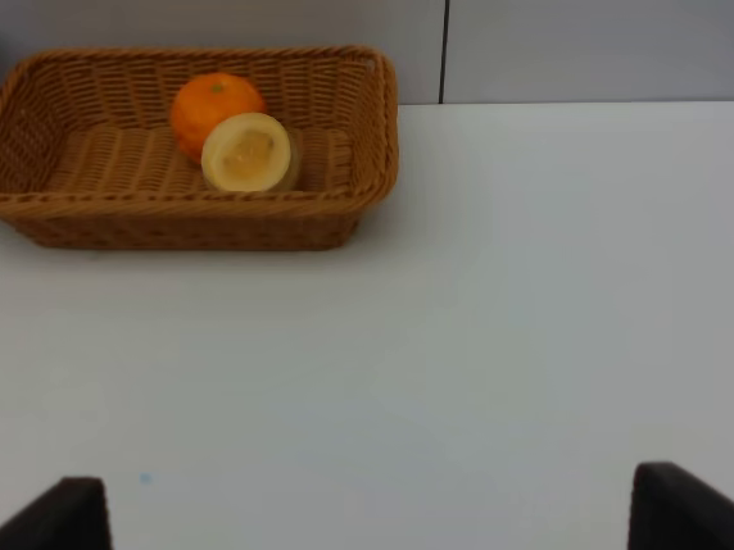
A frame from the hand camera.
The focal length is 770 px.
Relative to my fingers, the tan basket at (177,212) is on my left.
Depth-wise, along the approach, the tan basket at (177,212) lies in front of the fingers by 14.2 inches.
